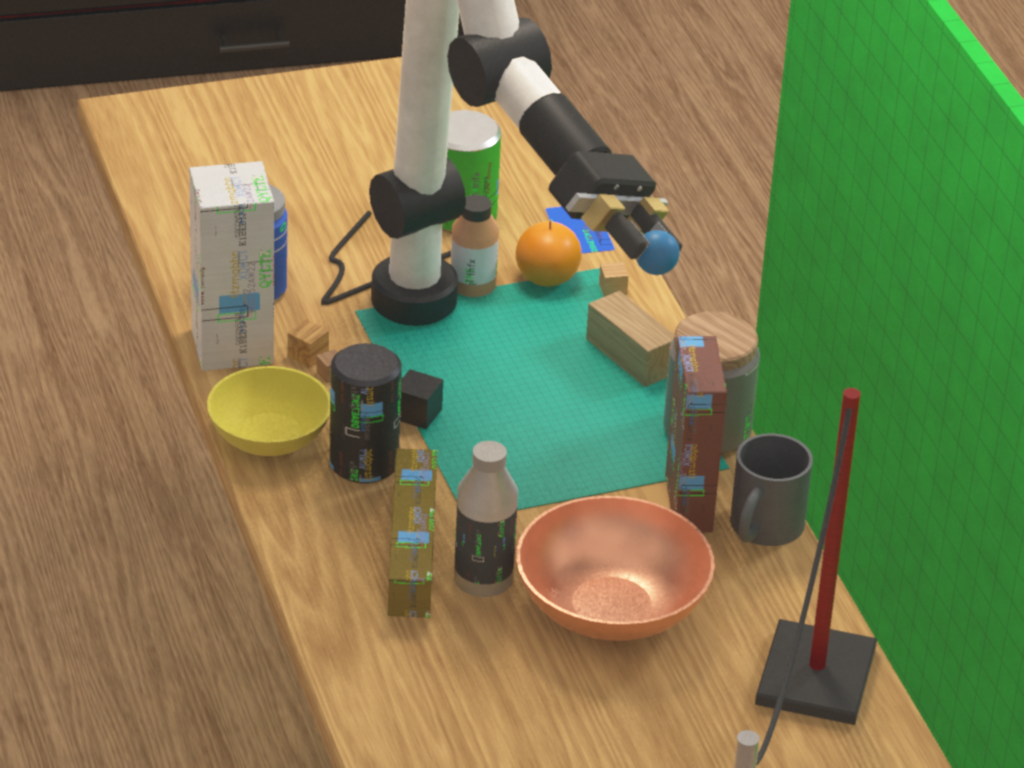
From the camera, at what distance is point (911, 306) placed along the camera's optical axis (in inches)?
151.83

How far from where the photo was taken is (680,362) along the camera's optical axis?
323.7cm

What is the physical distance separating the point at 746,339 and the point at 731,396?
0.183 ft

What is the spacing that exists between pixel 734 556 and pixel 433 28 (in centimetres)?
57.0

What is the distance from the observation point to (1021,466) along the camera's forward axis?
3.636m

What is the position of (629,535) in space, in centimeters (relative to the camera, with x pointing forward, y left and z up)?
(325.0, -10.8, -13.9)

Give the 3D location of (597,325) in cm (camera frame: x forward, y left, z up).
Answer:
(350.0, -8.5, 5.8)

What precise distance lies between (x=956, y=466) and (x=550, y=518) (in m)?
0.728

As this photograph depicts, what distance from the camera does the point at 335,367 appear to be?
3275 mm

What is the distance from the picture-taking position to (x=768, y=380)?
433.9 centimetres

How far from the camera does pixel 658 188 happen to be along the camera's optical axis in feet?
16.298

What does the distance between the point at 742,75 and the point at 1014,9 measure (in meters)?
0.479

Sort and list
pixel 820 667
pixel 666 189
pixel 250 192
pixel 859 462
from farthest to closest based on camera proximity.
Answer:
pixel 666 189
pixel 859 462
pixel 250 192
pixel 820 667

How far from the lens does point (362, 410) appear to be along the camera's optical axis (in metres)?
3.276

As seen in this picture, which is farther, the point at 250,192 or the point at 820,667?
the point at 250,192

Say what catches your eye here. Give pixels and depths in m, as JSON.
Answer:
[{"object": "ball", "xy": [659, 253], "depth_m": 3.111}, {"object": "box", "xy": [696, 430], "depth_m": 3.218}]

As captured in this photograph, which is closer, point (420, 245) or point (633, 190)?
point (633, 190)

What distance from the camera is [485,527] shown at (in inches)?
124.45
